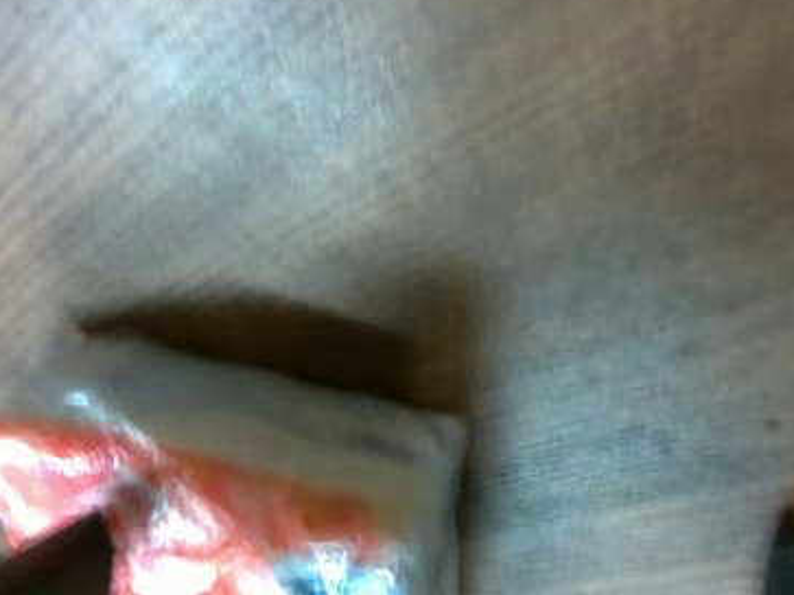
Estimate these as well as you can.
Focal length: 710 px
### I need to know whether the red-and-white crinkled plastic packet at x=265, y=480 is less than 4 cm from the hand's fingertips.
yes

